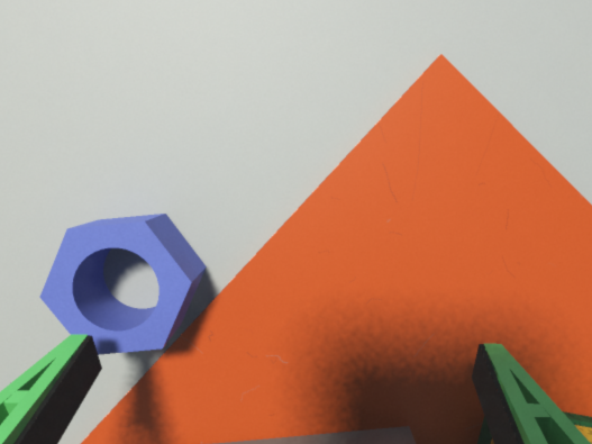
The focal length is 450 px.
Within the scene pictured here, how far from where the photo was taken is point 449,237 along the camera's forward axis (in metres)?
0.124

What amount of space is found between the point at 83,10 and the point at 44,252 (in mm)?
66

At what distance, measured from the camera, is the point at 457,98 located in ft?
0.390

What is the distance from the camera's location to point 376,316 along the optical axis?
12.8 centimetres

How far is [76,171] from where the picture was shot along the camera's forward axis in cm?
12.6

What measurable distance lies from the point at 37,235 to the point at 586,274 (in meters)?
0.154

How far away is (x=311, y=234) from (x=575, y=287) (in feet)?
0.252

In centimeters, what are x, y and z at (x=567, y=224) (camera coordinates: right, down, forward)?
(7.6, 0.1, 12.3)

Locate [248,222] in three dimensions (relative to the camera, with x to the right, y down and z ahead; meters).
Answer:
(-0.013, 0.000, 0.127)

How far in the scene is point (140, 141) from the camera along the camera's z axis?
4.90 inches

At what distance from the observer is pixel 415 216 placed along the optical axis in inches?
4.86

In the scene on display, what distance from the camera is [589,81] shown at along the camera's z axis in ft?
0.392

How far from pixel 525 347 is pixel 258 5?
0.396 ft

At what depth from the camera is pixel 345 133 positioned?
0.123 m
